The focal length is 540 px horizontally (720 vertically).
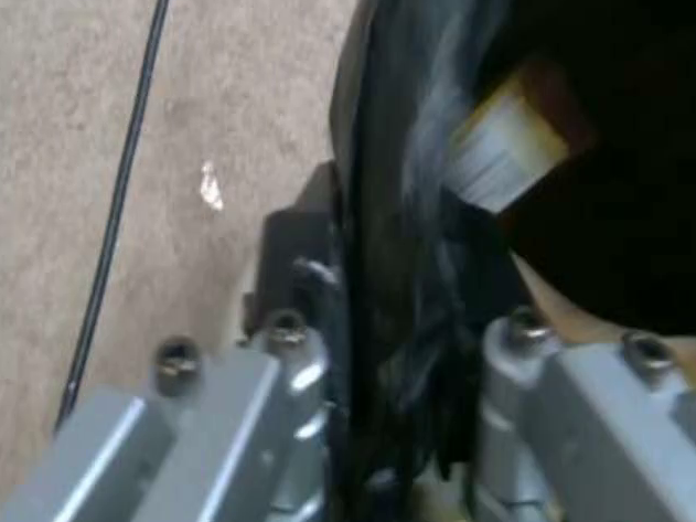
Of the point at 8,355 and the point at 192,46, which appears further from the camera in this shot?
the point at 192,46

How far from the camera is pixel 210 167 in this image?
39.9cm

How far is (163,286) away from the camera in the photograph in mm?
367

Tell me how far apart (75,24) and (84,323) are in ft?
0.586

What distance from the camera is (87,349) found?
340 millimetres

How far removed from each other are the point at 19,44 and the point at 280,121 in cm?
20.1

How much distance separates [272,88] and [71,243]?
0.587ft

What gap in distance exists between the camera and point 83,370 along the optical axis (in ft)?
1.110

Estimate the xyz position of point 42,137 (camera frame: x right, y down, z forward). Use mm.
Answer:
(-219, -66, 364)

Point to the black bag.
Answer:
(440, 35)

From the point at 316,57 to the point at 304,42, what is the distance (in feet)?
0.047

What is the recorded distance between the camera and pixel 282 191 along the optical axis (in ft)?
1.354

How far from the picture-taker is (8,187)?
349 mm

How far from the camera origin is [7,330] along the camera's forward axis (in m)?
0.329

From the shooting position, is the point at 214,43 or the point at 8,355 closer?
the point at 8,355

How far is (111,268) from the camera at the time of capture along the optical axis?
14.15 inches

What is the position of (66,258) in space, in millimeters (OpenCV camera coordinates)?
(-192, -1, 351)
